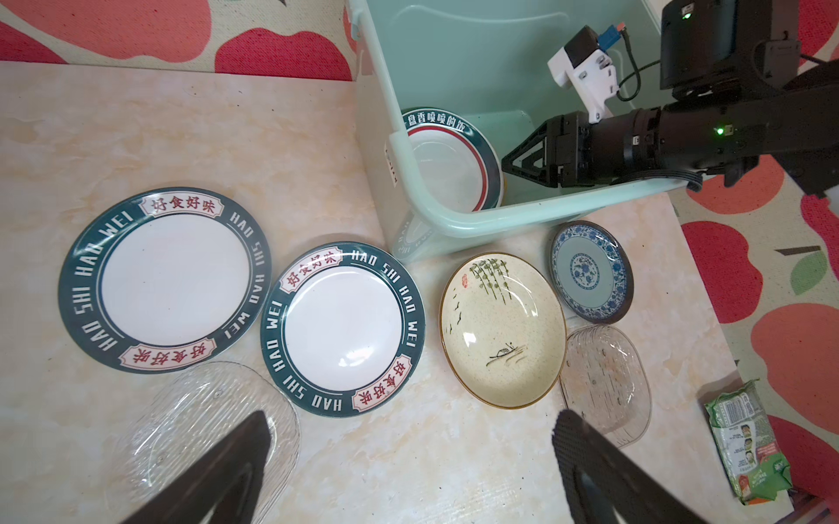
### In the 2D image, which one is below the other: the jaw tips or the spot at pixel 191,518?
The spot at pixel 191,518

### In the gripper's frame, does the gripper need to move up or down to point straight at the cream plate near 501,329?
Down

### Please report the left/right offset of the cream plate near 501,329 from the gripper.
Right: 12.2 cm

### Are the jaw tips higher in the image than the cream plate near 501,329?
No

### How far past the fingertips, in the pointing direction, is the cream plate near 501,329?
24.6 cm

